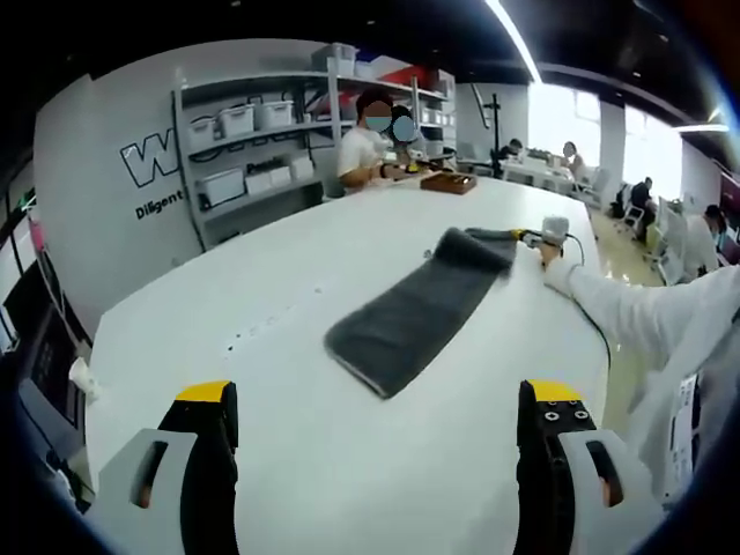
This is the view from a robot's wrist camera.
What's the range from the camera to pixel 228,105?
approximately 1708 millimeters
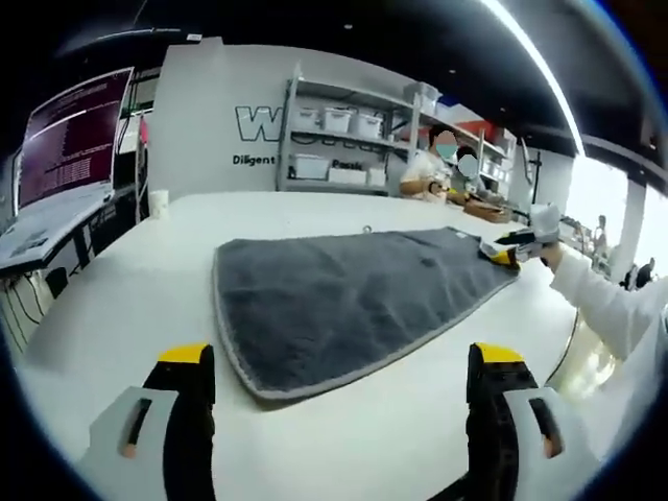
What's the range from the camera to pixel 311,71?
approximately 2180 millimeters
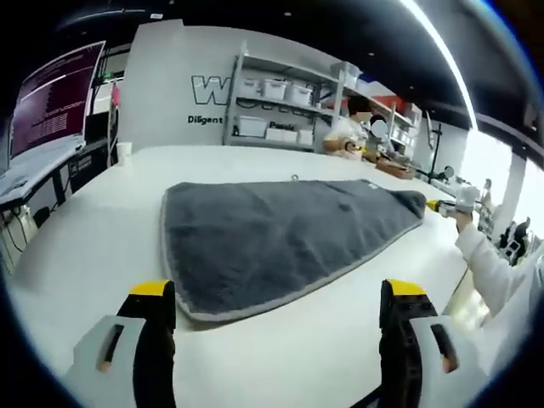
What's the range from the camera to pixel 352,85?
approximately 2298 millimeters
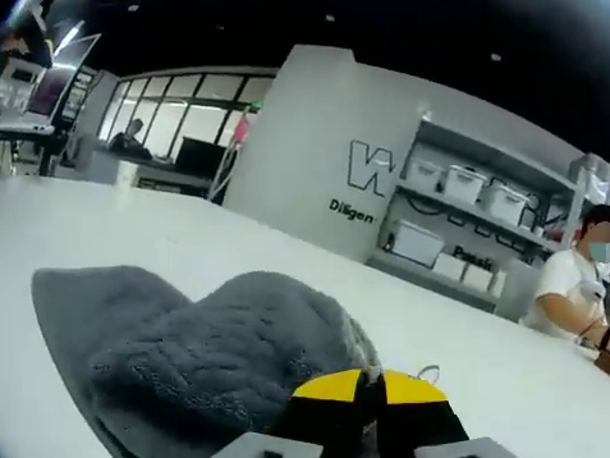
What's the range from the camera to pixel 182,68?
approximately 3998 millimeters
